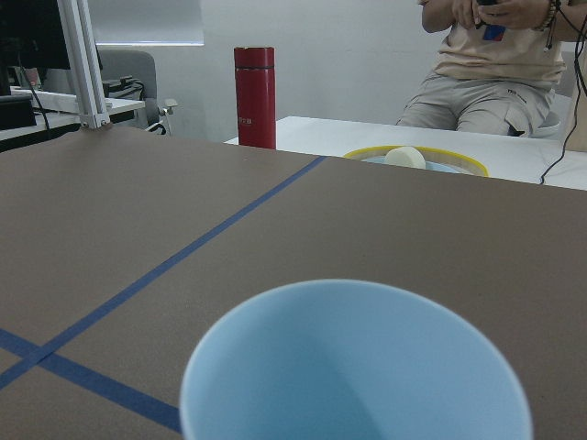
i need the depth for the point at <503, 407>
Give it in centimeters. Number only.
11.1
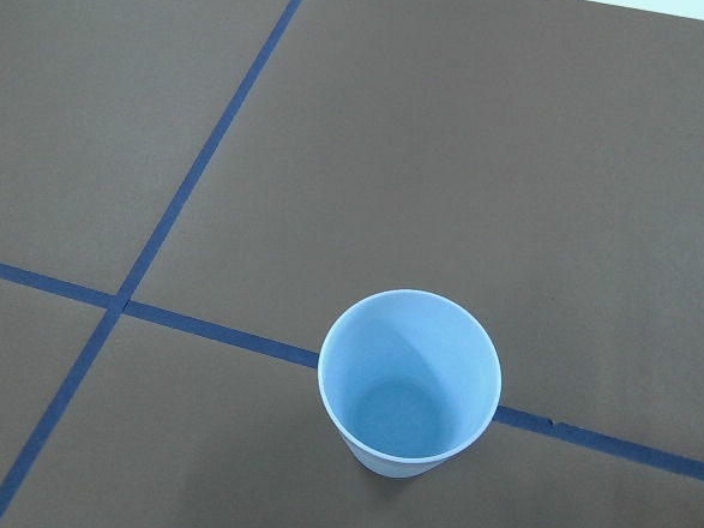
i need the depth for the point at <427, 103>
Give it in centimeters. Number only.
44.3
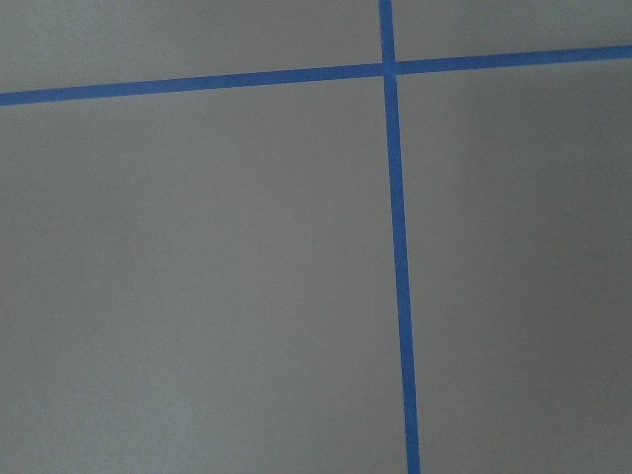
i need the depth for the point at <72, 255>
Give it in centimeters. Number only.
37.0
